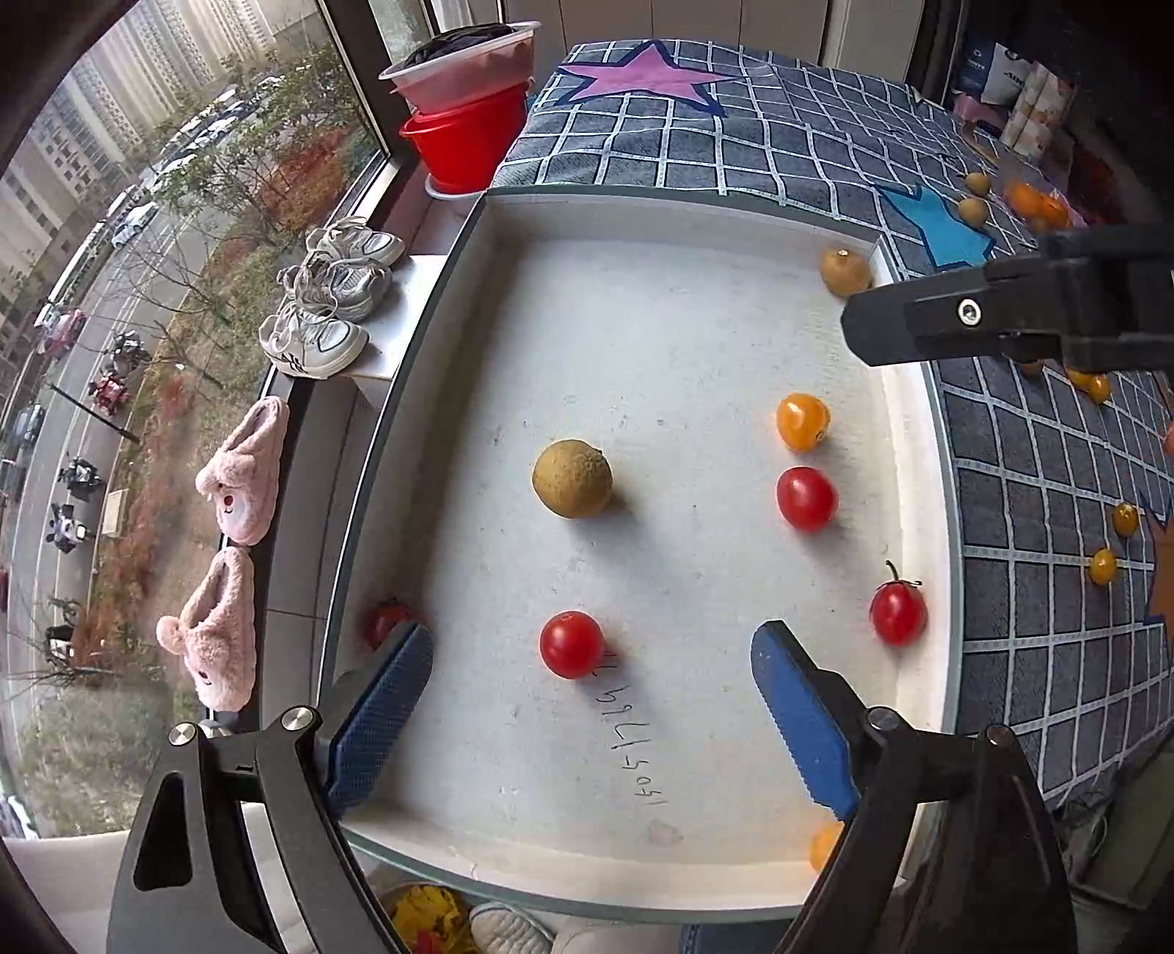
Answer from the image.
For a two-finger grasp, how wide is the red tomato?
(a) 1.7 in
(b) 0.8 in
Answer:
(b) 0.8 in
Of the two, the white tray and the brown longan, which one is farther back?
(a) the brown longan
(b) the white tray
Answer:
(b) the white tray
